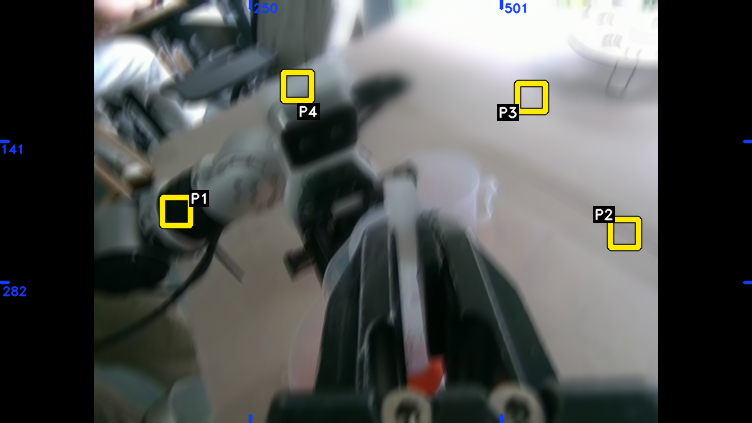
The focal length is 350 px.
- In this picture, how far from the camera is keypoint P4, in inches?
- 7.4 in
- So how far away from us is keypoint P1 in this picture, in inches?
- 11.1 in
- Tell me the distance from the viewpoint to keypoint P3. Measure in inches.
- 19.8 in
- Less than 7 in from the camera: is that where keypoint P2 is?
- no
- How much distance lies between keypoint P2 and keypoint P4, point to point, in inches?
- 13.1 in
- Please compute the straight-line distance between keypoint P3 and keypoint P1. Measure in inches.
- 19.0 in
